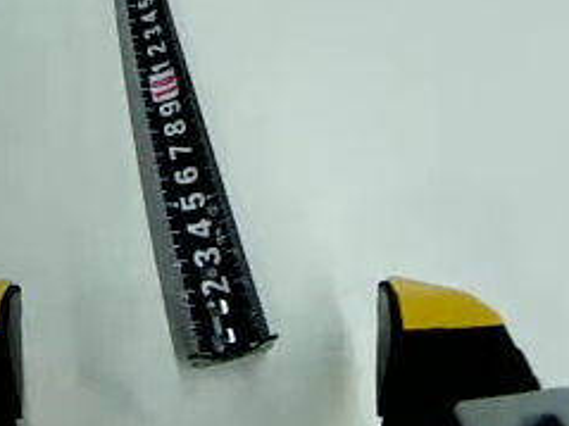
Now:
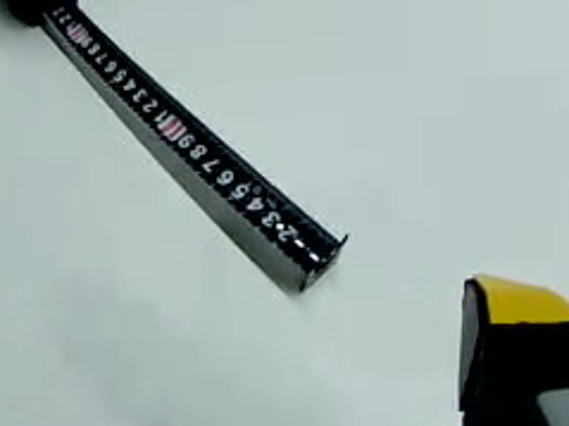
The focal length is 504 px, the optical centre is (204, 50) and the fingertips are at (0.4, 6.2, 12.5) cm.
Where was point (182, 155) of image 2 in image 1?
[154, 126]
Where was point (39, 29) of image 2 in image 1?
out of view
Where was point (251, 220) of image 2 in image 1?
[179, 244]
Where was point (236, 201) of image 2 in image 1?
[180, 212]
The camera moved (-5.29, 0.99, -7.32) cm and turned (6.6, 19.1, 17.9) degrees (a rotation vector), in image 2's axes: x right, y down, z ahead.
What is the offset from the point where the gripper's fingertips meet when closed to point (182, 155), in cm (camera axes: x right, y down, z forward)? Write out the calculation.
In image 1: (154, 126)
Lens distortion: small
With the camera's turn undone = (154, 126) rotated by (-6.6, -19.1, -17.9) degrees = (10, 237)
Shift in x = 10 - 182 = -172 px
Pixels from centre = 10 - 204 = -194 px
Depth = (focal length * move right - pixels from centre * move ahead) / shift = (504 * (-5.29) - (-194) * (-7.32)) / (-172) = (-2666.16 - 1420.08) / (-172) = -4086.24 / (-172) = 23.8 cm
Right of the camera = (x - centre x) * depth / focal length = (182 - 204) * 23.8 / 504 = -1.0 cm
Down from the camera = (y - centre y) * depth / focal length = (155 - 50) * 23.8 / 504 = 5.0 cm
Offset = (right, down, depth) - fingertips = (-1.0, 5.0, 23.8) - (0.4, 6.2, 12.5) = (-1.4, -1.2, 11.3) cm
Is that point where the fingertips would close? no
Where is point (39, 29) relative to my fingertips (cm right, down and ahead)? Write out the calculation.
In image 1: out of view, so can't triangulate
Depth: about 32.6 cm
Right of the camera: about -11.1 cm
Down from the camera: about -1.4 cm
Offset = (right, down, depth) - fingertips = (-11.1, -1.4, 32.6) - (0.4, 6.2, 12.5) = (-11.5, -7.6, 20.1) cm
Is that point where the fingertips would close? no
